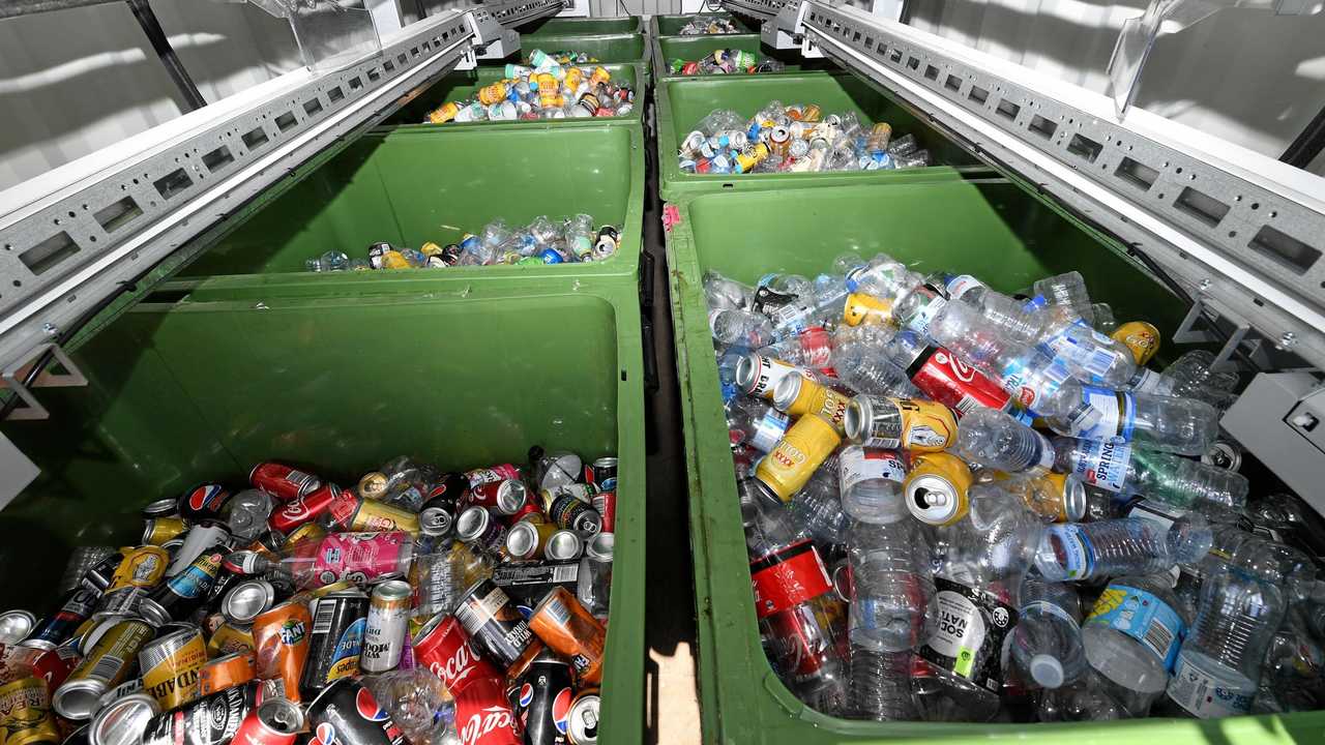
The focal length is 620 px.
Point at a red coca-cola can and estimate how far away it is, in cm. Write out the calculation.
Position in the image: (449, 654)
Edges: (422, 627), (476, 679)
Size in the image = √((476 − 422)² + (679 − 627)²) = 75 px
Actual size ≈ 8.8 cm
Depth = focal length × actual size / size in the image = 620 × 8.8 / 75 = 72.7 cm
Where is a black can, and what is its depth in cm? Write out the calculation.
Position in the image: (334, 641)
Edges: (306, 701), (353, 590)
Size in the image = √((353 − 306)² + (701 − 590)²) = 121 px
Actual size ≈ 14.3 cm
Depth = focal length × actual size / size in the image = 620 × 14.3 / 121 = 73.3 cm
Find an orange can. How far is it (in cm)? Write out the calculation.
Position in the image: (284, 645)
Edges: (285, 696), (287, 600)
Size in the image = √((287 − 285)² + (696 − 600)²) = 96 px
Actual size ≈ 11.6 cm
Depth = focal length × actual size / size in the image = 620 × 11.6 / 96 = 74.9 cm
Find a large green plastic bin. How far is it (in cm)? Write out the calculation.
Position in the image: (436, 201)
Edges: (189, 248), (643, 169)
Size in the image = √((643 − 189)² + (248 − 169)²) = 461 px
Actual size ≈ 102.1 cm
Depth = focal length × actual size / size in the image = 620 × 102.1 / 461 = 137.3 cm
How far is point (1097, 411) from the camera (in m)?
0.799
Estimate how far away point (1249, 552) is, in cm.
73.0
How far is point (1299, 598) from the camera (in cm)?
70.4
